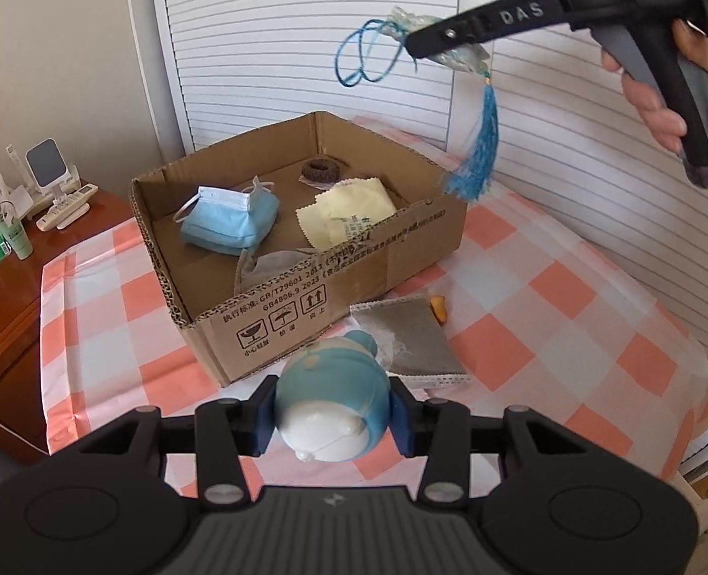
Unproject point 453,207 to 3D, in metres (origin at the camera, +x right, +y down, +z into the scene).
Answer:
(0.082, -0.065, 0.294)

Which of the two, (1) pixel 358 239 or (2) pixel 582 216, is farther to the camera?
(2) pixel 582 216

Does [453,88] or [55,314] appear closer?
[55,314]

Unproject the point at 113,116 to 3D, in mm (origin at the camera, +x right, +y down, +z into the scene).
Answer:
(-591, -432, 719)

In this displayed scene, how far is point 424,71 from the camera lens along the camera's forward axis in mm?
487

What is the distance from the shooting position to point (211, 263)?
31.6 cm

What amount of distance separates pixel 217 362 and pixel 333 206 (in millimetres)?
190

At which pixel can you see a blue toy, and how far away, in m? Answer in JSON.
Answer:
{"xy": [331, 405], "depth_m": 0.109}

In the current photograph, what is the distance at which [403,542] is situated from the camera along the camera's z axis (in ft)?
0.151

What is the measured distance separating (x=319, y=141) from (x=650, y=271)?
51.5 centimetres

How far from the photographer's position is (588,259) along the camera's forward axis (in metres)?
0.342

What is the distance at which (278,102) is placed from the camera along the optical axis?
67.2cm

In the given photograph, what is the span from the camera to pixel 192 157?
368 mm

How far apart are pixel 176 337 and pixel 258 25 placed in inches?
23.96

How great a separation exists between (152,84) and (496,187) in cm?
85.9

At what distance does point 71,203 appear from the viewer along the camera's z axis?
0.506 meters

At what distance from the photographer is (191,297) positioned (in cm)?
29.0

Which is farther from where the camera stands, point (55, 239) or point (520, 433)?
point (55, 239)
